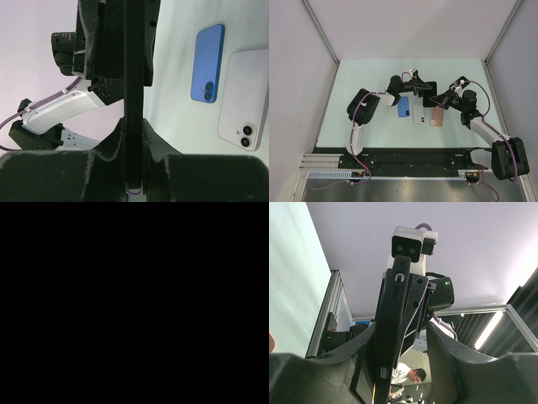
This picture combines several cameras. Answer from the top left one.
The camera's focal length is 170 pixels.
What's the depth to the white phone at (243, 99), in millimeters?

Around 251 mm.

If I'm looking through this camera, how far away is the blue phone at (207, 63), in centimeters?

About 32.1 cm.

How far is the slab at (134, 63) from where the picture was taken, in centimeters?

Somewhere near 9.4 cm.

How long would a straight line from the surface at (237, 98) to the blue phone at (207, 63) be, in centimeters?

Close to 9.5 cm.

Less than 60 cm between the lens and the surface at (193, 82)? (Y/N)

Y

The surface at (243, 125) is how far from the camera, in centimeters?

Estimated at 24.9 cm.

